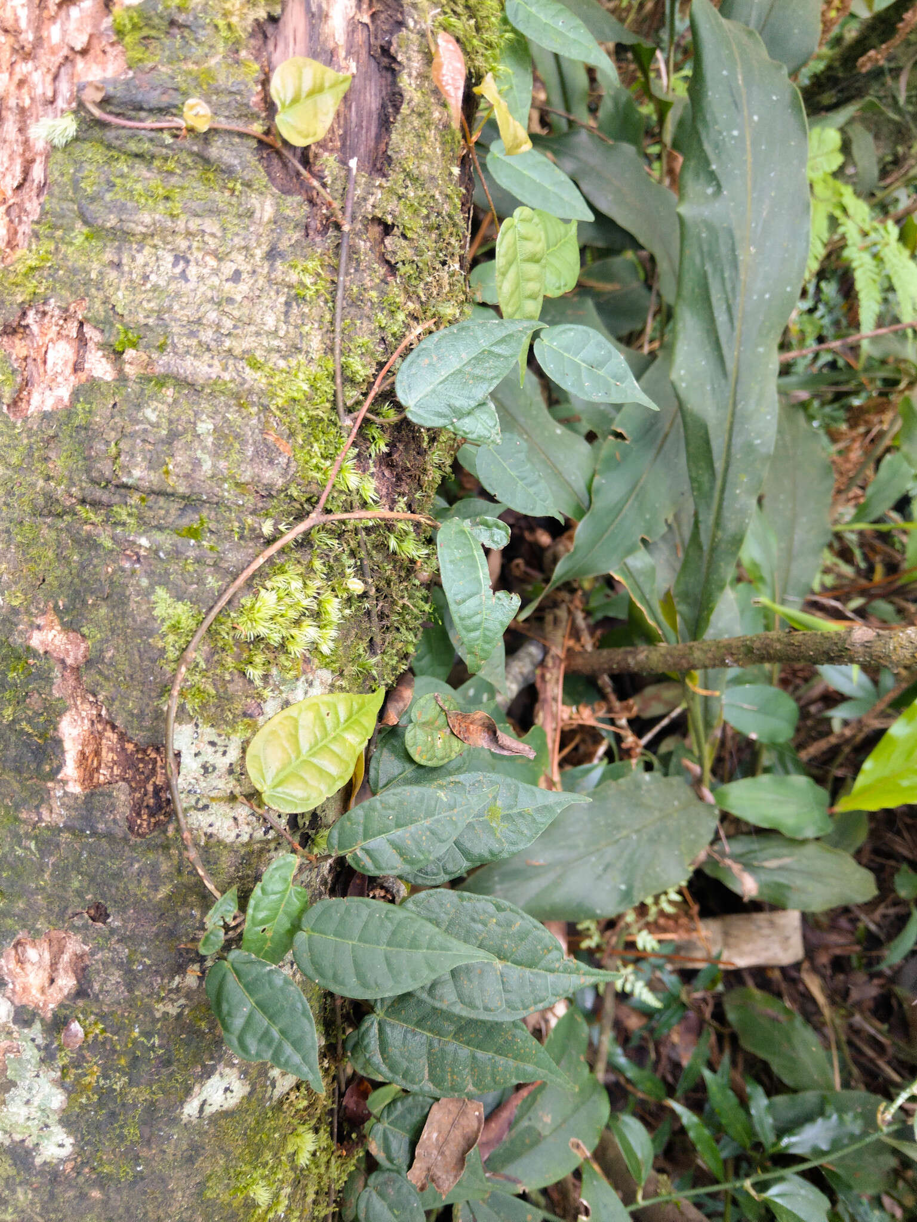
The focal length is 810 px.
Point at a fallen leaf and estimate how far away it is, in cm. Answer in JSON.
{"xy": [485, 732], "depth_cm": 35.9}
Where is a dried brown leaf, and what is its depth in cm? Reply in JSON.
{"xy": [446, 1144], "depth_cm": 33.9}
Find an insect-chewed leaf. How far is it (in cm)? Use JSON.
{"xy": [449, 1050], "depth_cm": 30.2}
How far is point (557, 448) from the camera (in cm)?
42.9
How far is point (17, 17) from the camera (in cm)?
29.2
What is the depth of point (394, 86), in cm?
32.3
